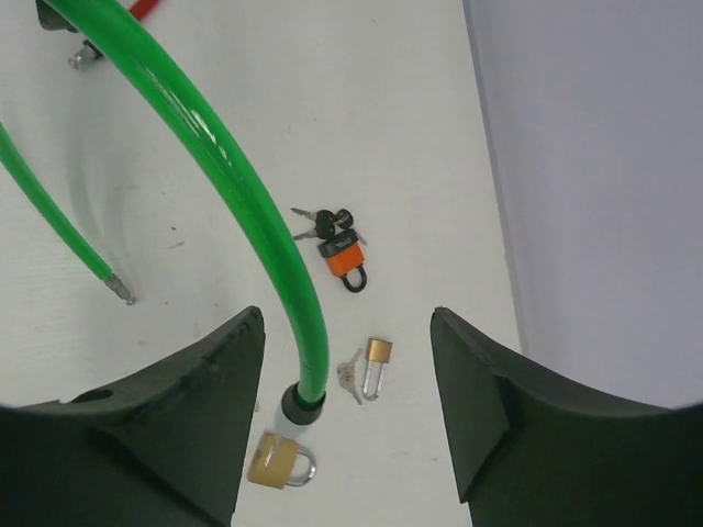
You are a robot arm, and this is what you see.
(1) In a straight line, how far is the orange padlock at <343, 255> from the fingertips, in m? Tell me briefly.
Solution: About 0.340m from the orange padlock at <343, 255>.
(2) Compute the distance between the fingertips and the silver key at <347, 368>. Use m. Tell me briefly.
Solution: Looks like 0.368m.
